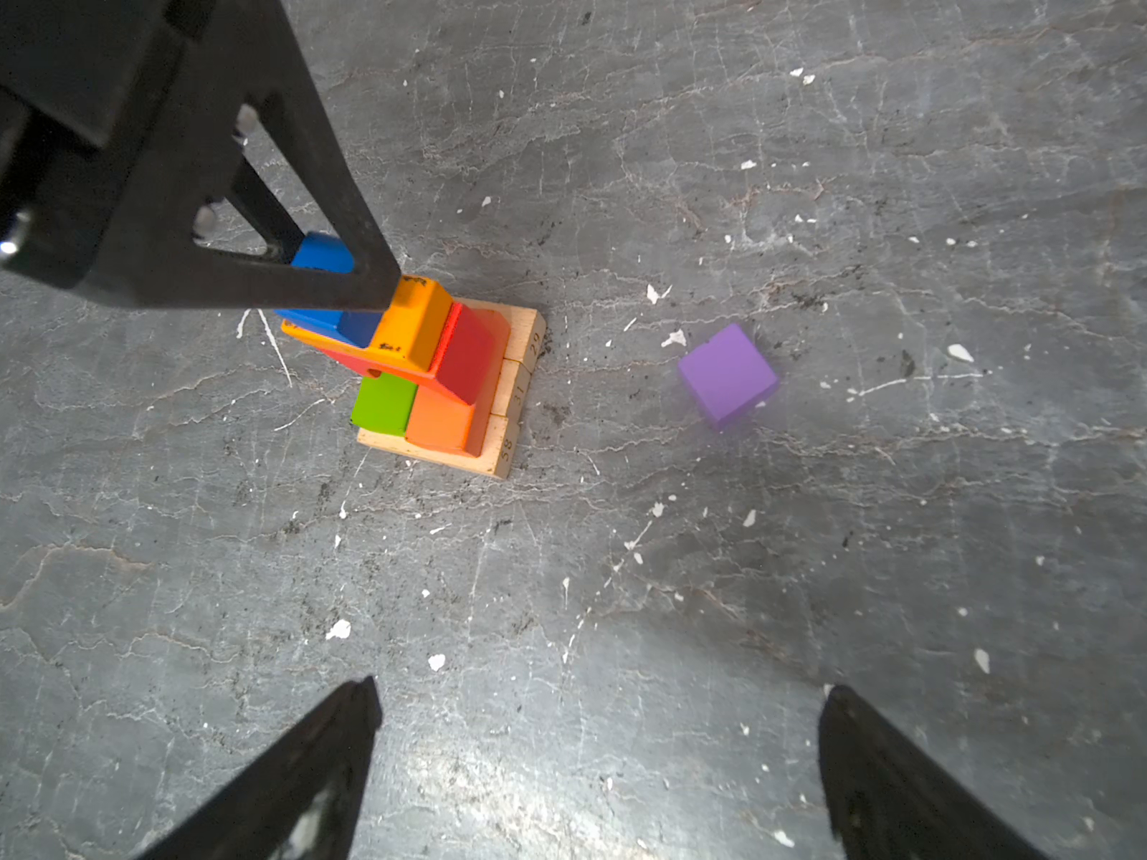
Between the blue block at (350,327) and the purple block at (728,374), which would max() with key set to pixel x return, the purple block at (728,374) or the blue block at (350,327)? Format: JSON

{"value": "the purple block"}

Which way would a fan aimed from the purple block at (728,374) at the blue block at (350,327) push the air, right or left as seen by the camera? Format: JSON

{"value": "left"}

